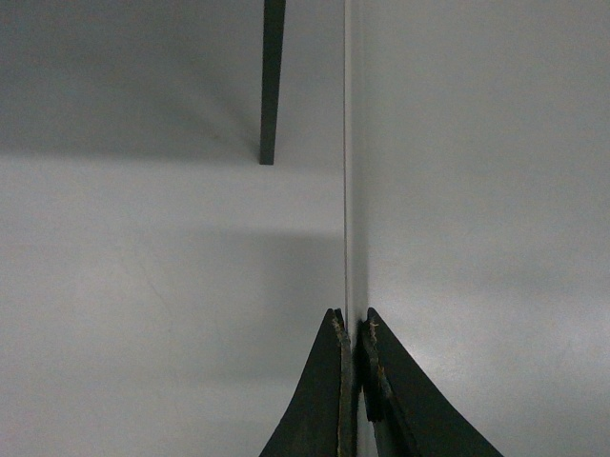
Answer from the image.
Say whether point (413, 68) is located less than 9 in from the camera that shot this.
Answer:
yes
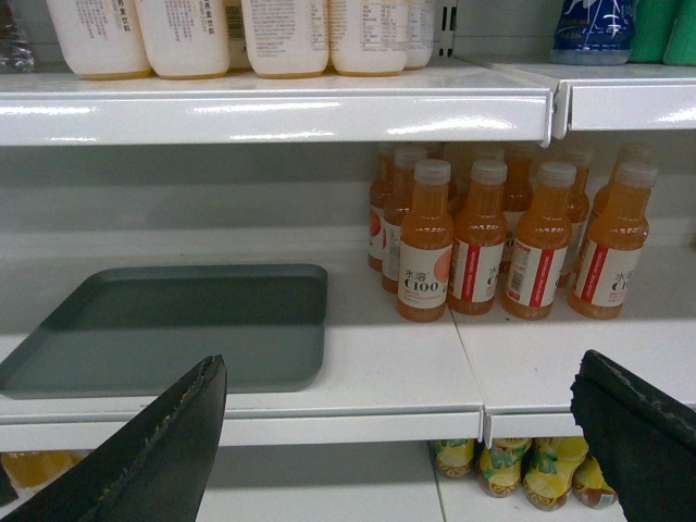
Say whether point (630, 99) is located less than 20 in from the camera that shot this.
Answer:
yes
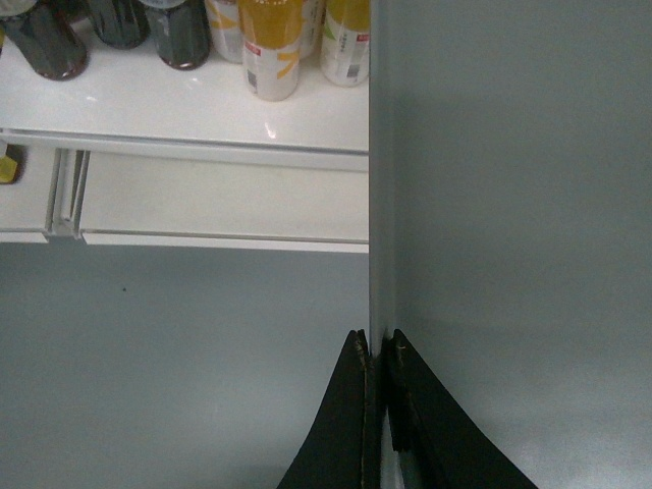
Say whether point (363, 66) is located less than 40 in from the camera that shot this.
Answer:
yes
